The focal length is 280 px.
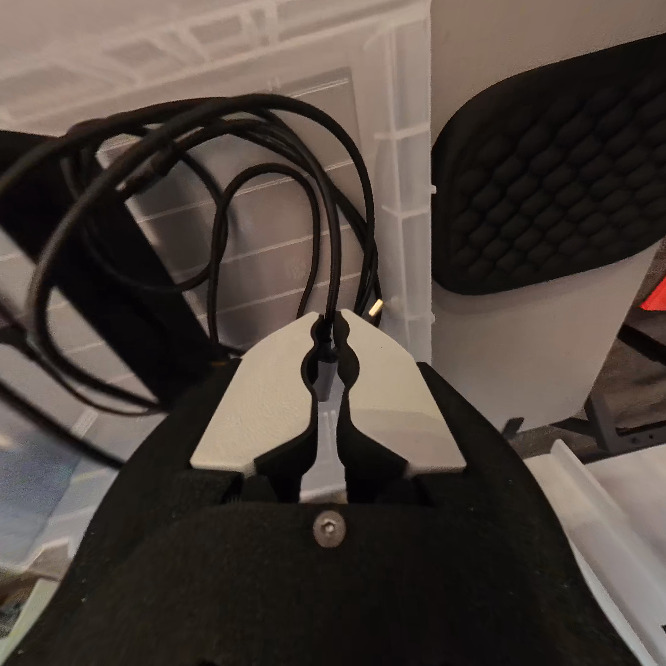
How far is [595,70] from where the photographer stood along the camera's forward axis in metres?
0.14

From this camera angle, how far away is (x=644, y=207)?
0.598ft

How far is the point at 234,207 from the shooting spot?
16.4 centimetres

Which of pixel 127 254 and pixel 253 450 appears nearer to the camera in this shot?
pixel 253 450

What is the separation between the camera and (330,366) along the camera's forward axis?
14.1 cm

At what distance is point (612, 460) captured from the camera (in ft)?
6.76

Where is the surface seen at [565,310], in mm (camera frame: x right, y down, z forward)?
(208, -20, 250)

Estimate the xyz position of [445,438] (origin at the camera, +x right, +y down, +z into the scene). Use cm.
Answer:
(2.8, 2.6, 7.0)

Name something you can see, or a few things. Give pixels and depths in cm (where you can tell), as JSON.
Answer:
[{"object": "grey usb plug", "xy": [323, 376]}, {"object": "bench", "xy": [479, 342], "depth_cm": 26.0}, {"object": "clear bin", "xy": [403, 173]}]

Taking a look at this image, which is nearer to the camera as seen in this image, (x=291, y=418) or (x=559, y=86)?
(x=291, y=418)

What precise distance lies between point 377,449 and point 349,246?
148 mm

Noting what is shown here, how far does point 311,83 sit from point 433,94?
64 mm

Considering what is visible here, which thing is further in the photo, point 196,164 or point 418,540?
point 196,164

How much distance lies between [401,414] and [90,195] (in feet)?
0.36

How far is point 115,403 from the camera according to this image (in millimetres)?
239

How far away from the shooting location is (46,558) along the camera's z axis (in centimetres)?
18.4

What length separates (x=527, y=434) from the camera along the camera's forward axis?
6.122ft

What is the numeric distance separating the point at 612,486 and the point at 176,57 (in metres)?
2.93
